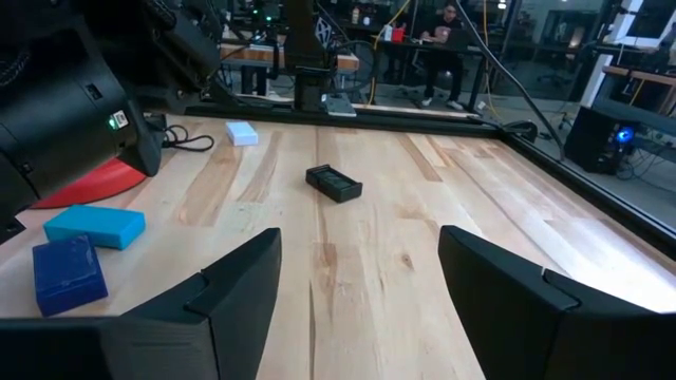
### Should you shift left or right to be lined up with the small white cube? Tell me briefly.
Left, I think.

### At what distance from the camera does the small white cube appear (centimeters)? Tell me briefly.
I'd say 49.0 cm.

